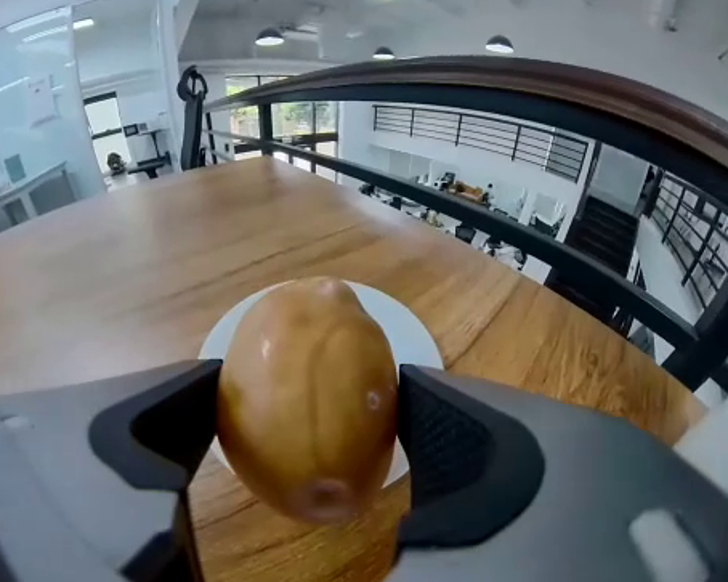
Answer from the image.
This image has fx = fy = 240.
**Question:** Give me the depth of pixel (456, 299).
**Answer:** Approximately 0.23 metres.

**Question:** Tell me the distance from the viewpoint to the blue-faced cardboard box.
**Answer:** I can't find the blue-faced cardboard box in this picture.

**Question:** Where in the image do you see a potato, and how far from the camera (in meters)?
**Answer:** (307, 395), 0.07 metres

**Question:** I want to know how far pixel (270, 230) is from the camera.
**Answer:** Roughly 0.29 metres from the viewpoint.

